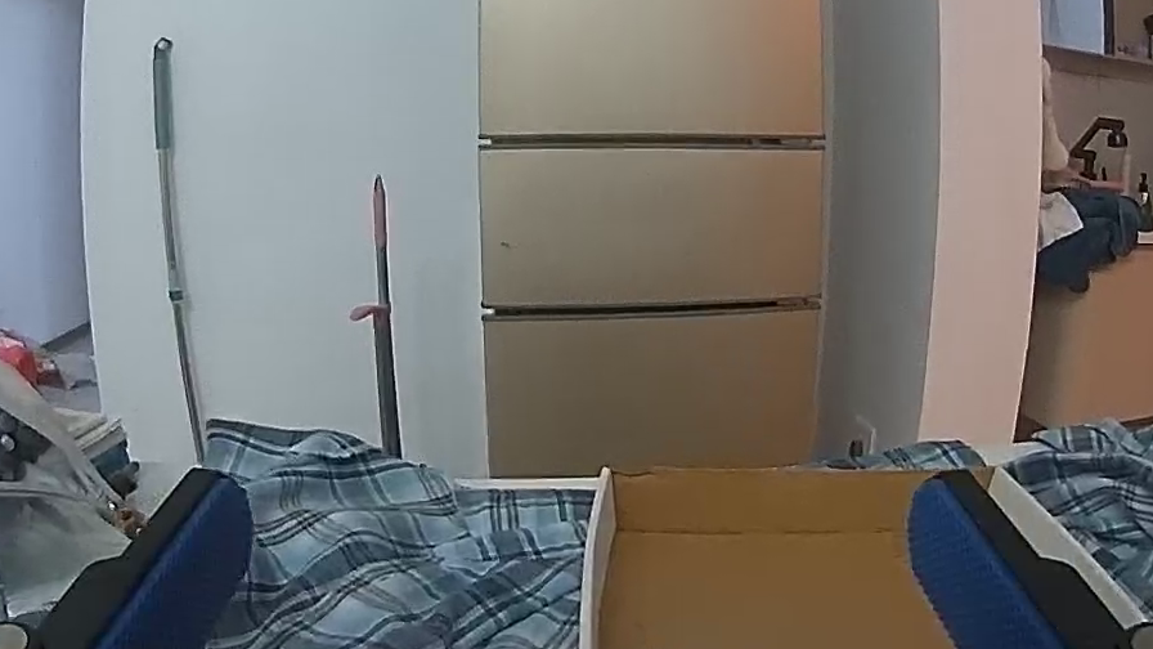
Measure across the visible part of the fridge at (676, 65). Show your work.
Real span ≈ 51.5 cm
Edge pixels: (481, 65), (821, 65)
Span in pixels = 821 − 481 = 340 px
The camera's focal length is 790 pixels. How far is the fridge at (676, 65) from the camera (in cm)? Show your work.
Distance = focal length × real span ÷ span in pixels = 790 × 51.5 ÷ 340 = 119.7 cm
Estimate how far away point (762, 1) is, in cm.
113.9
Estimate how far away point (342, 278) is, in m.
1.63
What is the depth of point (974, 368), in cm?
134.1
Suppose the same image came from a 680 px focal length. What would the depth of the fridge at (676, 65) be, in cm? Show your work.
Distance = focal length × real span ÷ span in pixels = 680 × 51.5 ÷ 340 = 103.0 cm
